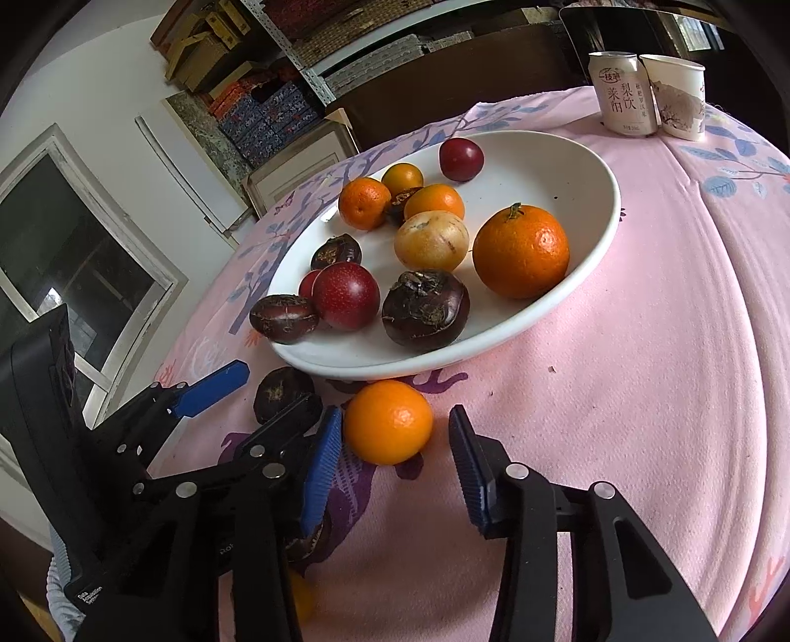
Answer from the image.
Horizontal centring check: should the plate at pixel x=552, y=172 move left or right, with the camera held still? left
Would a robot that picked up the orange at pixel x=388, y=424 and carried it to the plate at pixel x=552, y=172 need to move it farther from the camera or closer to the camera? farther
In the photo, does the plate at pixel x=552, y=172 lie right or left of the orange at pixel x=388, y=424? right
